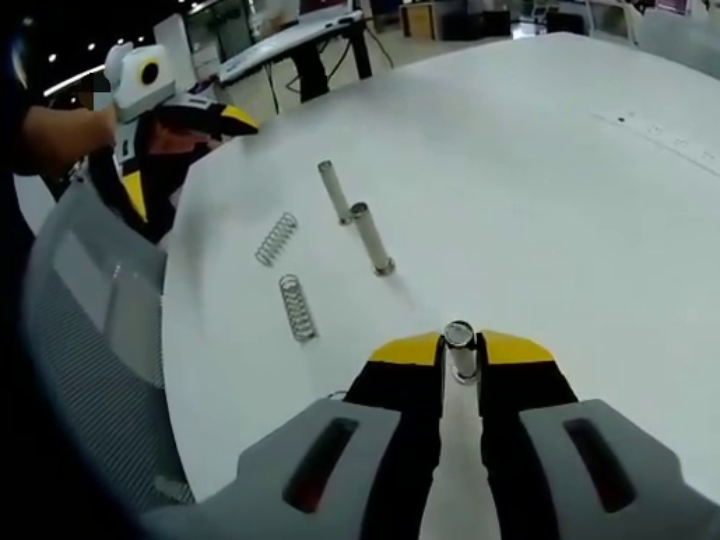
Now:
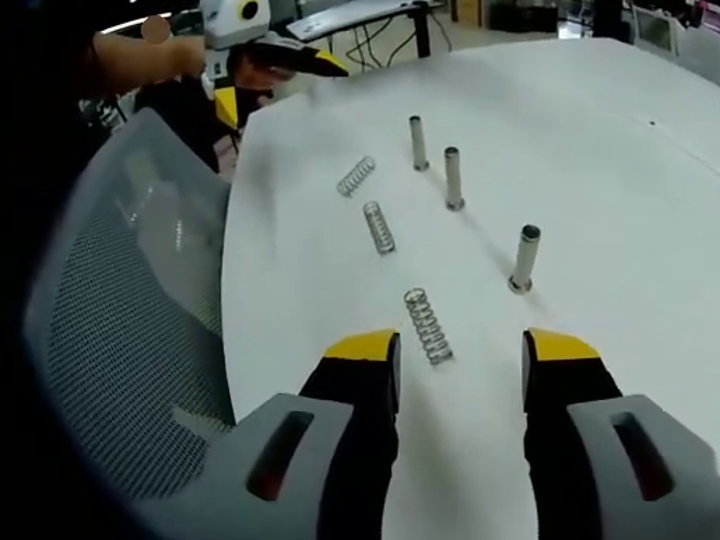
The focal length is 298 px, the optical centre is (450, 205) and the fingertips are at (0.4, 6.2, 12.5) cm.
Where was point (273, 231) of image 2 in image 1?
[203, 309]
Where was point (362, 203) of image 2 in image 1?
[279, 276]
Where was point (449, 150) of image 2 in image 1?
[357, 208]
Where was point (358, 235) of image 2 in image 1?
[277, 317]
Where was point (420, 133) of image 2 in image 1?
[334, 181]
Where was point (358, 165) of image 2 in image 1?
[277, 226]
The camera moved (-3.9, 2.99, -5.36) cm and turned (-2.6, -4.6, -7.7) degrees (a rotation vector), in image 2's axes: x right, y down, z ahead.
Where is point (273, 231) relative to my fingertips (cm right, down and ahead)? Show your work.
Same point in image 1: (203, 309)
Lens distortion: too large to triangulate
Estimated depth ~ 25.5 cm
Right of the camera ~ -17.4 cm
Down from the camera ~ 2.6 cm
From the fingertips = (right, down, depth) - fingertips = (-17.4, 2.6, 25.5) - (0.4, 6.2, 12.5) = (-17.8, -3.6, 13.0) cm
If I closed now, would that point be between the fingertips? no
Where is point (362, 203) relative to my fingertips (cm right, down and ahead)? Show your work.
Same point in image 1: (279, 276)
Lens distortion: too large to triangulate
Estimated depth ~ 27.6 cm
Right of the camera ~ -8.4 cm
Down from the camera ~ -0.2 cm
From the fingertips = (right, down, depth) - fingertips = (-8.4, -0.2, 27.6) - (0.4, 6.2, 12.5) = (-8.8, -6.4, 15.1) cm
If I closed now, would that point be between the fingertips? no
